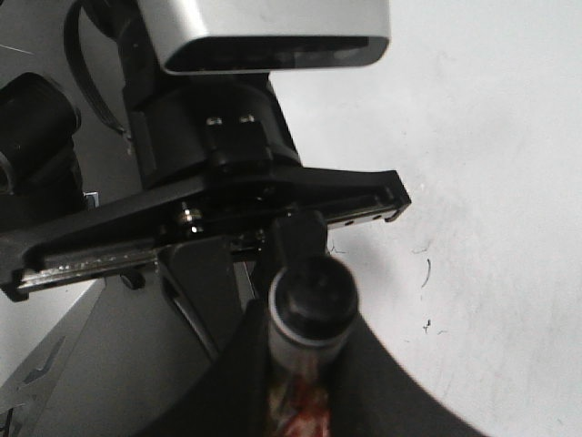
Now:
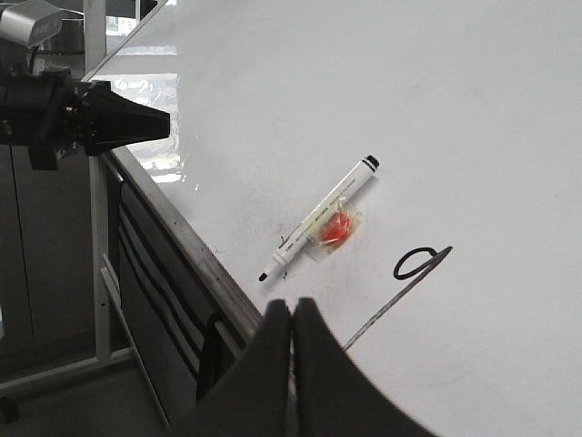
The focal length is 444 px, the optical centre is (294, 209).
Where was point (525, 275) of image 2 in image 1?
out of view
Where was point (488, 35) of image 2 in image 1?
out of view
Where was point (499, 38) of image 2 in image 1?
out of view
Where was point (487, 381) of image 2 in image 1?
out of view
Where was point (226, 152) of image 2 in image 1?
[362, 98]
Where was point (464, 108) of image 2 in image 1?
out of view
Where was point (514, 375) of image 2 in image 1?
out of view
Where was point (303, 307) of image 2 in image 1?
on the gripper
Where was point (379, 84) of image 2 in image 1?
out of view
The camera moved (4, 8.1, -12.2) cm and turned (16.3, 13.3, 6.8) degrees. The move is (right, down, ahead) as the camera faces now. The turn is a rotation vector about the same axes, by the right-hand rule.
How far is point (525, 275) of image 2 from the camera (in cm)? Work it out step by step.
Match in image 1: out of view, so can't triangulate
Depth by eye ~ 28.2 cm
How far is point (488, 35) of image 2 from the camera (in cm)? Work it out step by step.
Match in image 1: out of view, so can't triangulate
Depth by eye ~ 39.4 cm
